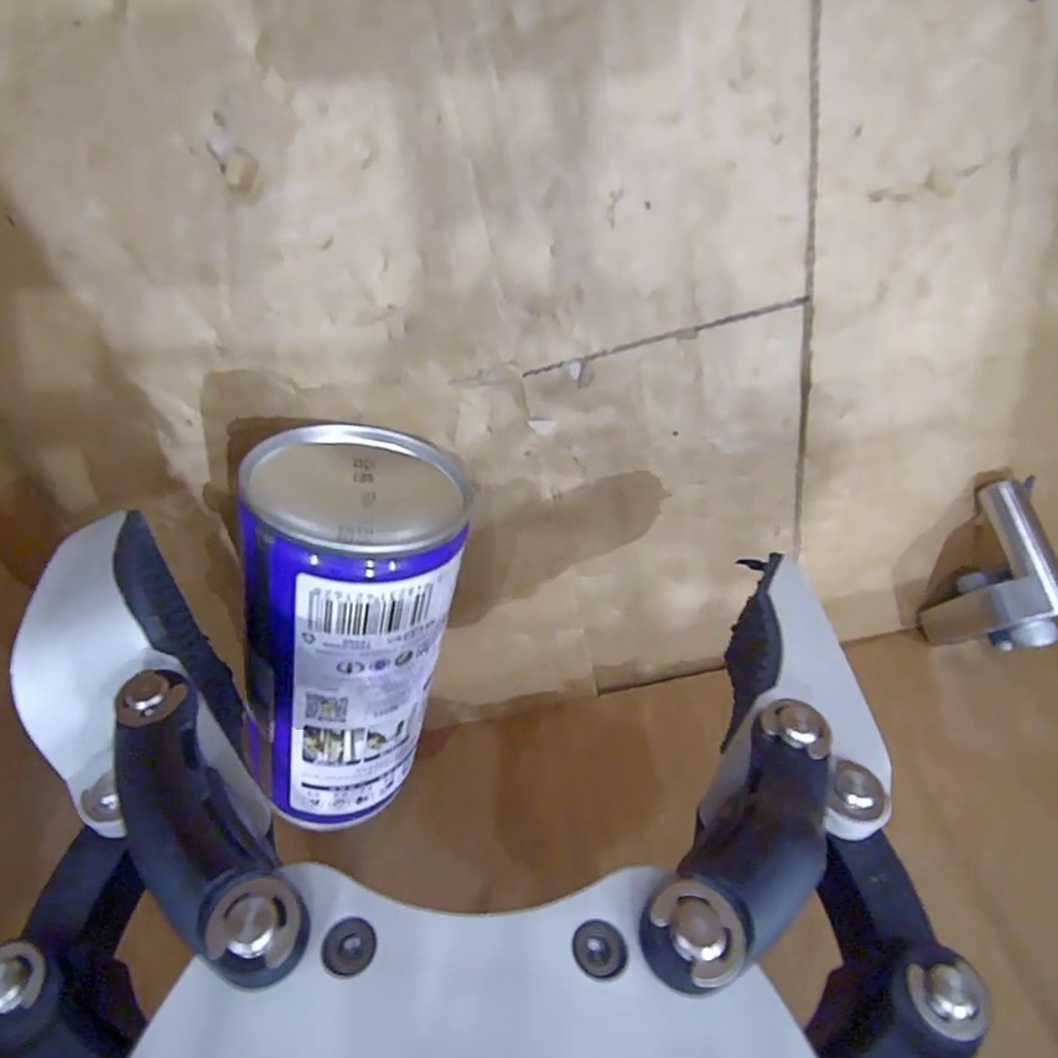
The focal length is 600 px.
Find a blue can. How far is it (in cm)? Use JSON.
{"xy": [353, 519], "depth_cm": 10.8}
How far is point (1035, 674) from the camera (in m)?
0.156
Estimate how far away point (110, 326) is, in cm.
12.0
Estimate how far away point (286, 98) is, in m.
0.099
